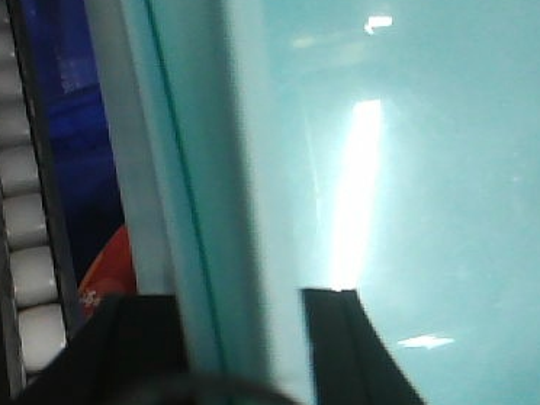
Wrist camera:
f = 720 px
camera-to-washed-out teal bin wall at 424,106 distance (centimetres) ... 21
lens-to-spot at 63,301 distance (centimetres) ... 39
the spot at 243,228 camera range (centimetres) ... 8
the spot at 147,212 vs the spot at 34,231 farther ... spot at 34,231
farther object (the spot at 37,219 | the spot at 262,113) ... spot at 37,219
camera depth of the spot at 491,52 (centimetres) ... 21
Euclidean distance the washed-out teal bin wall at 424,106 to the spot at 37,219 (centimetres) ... 27
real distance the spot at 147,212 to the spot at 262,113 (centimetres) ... 5
